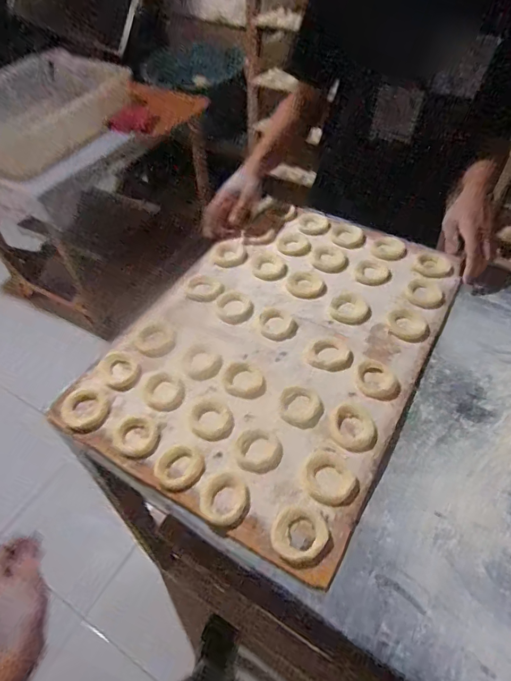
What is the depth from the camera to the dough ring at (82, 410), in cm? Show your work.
Edges: (59, 410), (110, 410)
Physical size parallel to the image plane: about 6.9 cm
Apparent size = 110 - 59 = 51 px
Focal length: about 420 px
Depth = focal length * physical size / apparent size = 420 * 6.9 / 51 = 56.8 cm
